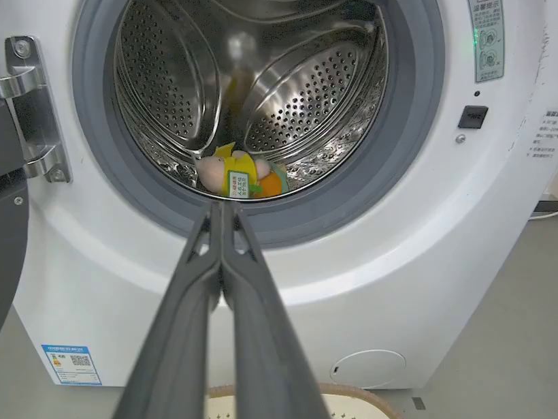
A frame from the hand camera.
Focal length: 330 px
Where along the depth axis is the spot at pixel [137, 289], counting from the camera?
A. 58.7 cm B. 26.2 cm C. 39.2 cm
C
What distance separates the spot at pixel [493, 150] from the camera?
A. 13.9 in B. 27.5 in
A
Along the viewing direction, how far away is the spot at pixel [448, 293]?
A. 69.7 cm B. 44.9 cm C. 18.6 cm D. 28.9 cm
B
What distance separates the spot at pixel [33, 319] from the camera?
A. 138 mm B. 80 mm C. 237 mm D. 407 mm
D
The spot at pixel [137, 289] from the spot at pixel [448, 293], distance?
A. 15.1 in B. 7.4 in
A
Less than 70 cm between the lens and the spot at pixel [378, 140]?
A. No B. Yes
B
